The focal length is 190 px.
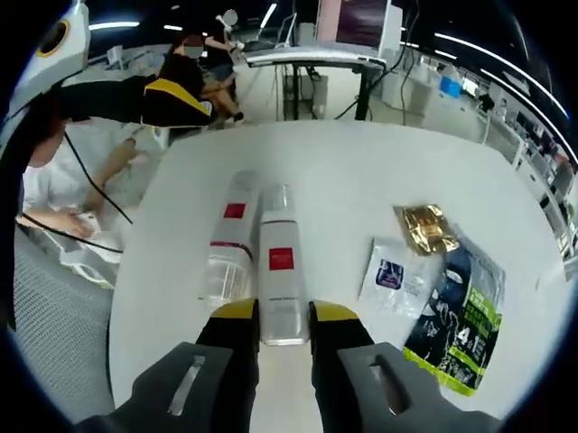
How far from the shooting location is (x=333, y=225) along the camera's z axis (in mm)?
168

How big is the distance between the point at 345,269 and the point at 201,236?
0.127 metres

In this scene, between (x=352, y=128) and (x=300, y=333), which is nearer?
(x=300, y=333)

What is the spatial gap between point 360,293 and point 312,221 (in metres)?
0.076

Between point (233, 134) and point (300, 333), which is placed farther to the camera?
point (233, 134)

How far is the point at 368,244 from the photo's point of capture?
0.504 feet

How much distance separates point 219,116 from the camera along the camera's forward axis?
130.3 centimetres

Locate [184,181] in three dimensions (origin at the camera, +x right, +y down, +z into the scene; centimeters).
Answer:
(-12.7, -4.5, 21.5)

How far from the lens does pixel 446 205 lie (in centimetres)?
18.2

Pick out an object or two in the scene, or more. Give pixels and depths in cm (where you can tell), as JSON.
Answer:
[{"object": "white sachet", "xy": [393, 271], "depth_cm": 13.4}, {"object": "white table", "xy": [361, 171], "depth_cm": 21.8}, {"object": "green-black packet", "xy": [462, 316]}, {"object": "gold packet", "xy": [424, 225], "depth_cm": 15.7}]

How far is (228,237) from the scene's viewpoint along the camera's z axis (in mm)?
128

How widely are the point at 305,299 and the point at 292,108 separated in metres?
1.748

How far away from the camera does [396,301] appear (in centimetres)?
11.8

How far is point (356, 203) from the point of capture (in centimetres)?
18.4

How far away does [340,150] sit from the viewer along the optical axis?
24.9 centimetres

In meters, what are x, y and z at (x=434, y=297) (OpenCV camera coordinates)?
(0.125, 0.067, 0.114)

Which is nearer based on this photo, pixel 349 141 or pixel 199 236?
pixel 199 236

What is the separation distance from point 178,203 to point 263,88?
161.5 cm
